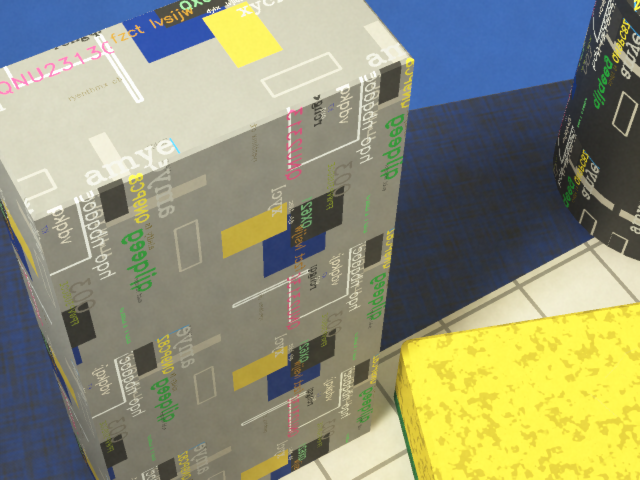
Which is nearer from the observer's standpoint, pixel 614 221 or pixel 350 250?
pixel 350 250

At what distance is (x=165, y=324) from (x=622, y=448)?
15.5 centimetres

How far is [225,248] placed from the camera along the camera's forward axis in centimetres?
27.7

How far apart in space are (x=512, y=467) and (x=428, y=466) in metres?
0.025

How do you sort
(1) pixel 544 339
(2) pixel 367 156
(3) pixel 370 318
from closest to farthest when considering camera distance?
(2) pixel 367 156 → (3) pixel 370 318 → (1) pixel 544 339

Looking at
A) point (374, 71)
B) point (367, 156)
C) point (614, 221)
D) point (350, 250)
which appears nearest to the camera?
point (374, 71)

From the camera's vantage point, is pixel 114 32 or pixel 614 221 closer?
pixel 114 32

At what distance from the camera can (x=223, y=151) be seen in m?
0.250

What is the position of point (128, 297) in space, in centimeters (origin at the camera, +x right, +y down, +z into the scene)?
(-4.2, 1.3, 27.1)

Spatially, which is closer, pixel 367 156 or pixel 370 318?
pixel 367 156

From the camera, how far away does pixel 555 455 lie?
1.198 feet

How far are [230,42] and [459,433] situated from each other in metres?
0.159

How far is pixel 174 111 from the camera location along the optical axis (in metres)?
0.250

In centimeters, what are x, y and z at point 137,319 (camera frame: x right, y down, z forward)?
(-4.2, 1.8, 28.0)

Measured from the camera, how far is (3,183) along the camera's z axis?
25.8 centimetres

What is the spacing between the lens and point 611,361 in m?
0.384

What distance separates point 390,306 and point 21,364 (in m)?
0.130

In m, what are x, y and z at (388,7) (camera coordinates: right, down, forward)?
(0.089, -0.301, 1.587)

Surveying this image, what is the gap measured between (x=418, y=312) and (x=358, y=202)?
14.9 centimetres

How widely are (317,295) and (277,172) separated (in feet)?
0.196

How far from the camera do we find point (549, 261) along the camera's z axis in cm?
44.9

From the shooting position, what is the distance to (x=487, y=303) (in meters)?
0.438

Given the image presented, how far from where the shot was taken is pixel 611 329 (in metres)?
0.391
